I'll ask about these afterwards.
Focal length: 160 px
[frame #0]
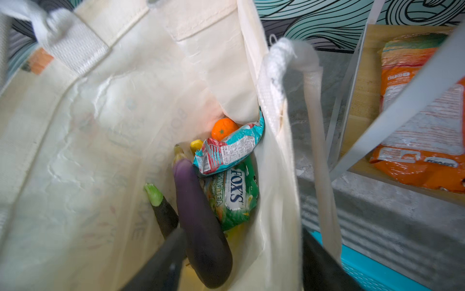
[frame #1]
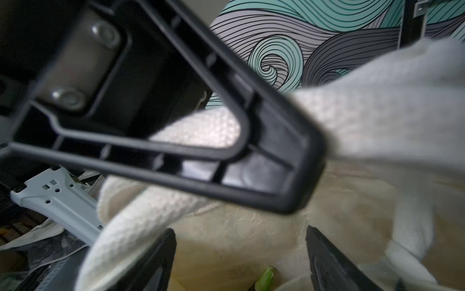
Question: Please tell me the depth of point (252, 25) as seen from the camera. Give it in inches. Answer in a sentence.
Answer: By my estimate, point (252, 25) is 17.7 inches from the camera.

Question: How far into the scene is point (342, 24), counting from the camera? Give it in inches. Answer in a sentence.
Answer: The distance between the lens and point (342, 24) is 17.9 inches.

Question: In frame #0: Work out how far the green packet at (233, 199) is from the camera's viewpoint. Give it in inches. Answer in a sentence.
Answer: The z-distance from the camera to the green packet at (233, 199) is 7.7 inches.

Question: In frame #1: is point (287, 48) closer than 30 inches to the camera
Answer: Yep

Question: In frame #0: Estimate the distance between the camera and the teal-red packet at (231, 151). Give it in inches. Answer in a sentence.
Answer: From where the picture was taken, the teal-red packet at (231, 151) is about 8.0 inches away.

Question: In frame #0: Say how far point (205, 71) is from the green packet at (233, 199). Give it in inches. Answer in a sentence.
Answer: As the crow flies, point (205, 71) to the green packet at (233, 199) is 5.4 inches.

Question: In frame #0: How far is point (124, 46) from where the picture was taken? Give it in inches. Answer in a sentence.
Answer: The photo places point (124, 46) at a depth of 5.7 inches.

